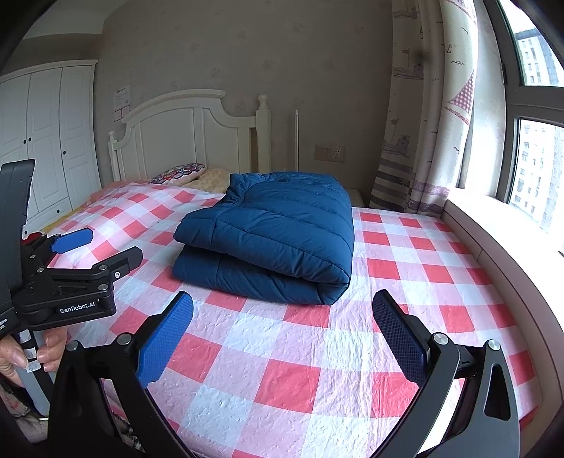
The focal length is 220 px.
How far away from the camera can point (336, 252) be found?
245 millimetres

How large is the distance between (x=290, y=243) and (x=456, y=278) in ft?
1.068

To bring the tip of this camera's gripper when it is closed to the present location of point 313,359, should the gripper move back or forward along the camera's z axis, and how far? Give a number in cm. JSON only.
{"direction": "forward", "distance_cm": 7.1}

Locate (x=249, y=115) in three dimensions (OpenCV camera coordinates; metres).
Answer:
(-0.205, -0.709, 1.159)

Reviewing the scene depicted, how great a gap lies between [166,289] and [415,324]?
0.313 meters

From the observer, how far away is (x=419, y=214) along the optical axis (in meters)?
0.570

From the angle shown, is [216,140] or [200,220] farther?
[216,140]

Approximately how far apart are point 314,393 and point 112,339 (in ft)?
0.809

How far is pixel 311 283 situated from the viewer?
25.5 cm

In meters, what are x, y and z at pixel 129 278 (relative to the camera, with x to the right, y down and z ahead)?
(-0.259, 0.074, 0.295)

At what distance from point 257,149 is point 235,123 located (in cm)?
21.8

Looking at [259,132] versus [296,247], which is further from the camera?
[259,132]

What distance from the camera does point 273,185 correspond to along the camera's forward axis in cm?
36.4

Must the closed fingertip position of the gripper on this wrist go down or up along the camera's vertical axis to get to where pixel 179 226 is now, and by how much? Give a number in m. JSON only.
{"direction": "up", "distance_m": 0.047}

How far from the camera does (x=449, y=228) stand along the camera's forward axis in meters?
0.481

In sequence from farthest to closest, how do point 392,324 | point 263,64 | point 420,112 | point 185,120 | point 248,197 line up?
point 185,120 > point 263,64 > point 420,112 > point 248,197 > point 392,324

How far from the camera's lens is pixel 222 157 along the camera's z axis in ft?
4.205

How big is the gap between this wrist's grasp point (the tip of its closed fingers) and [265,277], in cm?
13.9

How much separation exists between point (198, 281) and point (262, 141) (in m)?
1.086

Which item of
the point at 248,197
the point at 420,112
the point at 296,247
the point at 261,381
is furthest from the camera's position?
the point at 420,112

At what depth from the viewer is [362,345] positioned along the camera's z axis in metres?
0.212

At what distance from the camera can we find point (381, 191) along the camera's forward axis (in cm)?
92.1

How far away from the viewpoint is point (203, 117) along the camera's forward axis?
1180mm

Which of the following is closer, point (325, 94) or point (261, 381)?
point (261, 381)

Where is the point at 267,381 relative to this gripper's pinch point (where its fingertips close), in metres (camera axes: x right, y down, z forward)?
(-0.017, 0.107, 0.049)

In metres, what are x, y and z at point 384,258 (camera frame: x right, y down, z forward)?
(0.186, 0.045, 0.372)

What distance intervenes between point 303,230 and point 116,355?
0.747 feet
